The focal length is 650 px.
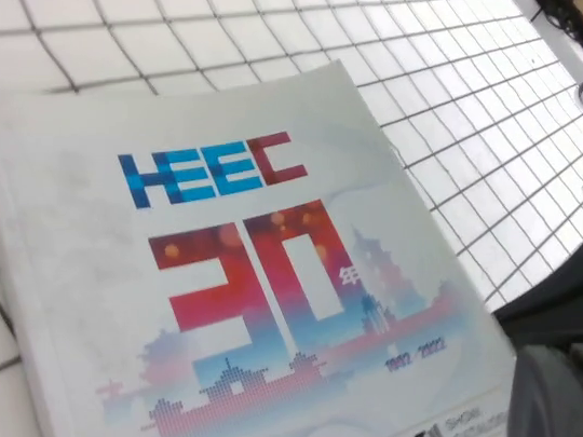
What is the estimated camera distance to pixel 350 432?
0.37 metres

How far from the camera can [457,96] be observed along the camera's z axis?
0.72 m

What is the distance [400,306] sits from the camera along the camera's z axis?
17.73 inches

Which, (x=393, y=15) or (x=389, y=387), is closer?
(x=389, y=387)

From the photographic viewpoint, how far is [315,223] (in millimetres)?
452

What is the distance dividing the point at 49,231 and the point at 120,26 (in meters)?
0.19

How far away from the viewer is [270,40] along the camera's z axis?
56.5 cm

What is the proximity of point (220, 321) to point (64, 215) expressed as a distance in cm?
10.0

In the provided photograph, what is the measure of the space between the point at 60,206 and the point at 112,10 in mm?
182

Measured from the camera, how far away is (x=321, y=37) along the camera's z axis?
0.62m

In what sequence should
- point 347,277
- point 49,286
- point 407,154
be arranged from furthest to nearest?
point 407,154, point 347,277, point 49,286

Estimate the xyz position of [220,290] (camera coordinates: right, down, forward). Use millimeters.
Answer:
(-41, 42, 374)

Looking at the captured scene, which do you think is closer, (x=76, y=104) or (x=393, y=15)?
(x=76, y=104)

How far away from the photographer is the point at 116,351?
1.050 feet

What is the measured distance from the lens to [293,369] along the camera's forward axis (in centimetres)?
37.2

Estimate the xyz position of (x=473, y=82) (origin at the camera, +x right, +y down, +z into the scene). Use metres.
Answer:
(0.212, -0.159, 0.761)

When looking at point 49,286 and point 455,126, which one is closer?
point 49,286

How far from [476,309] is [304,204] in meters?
0.16

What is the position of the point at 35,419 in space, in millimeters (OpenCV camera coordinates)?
(-113, 89, 292)

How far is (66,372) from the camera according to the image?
11.91 inches

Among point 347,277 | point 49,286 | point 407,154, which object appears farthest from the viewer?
point 407,154

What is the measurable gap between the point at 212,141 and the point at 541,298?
23.3 cm
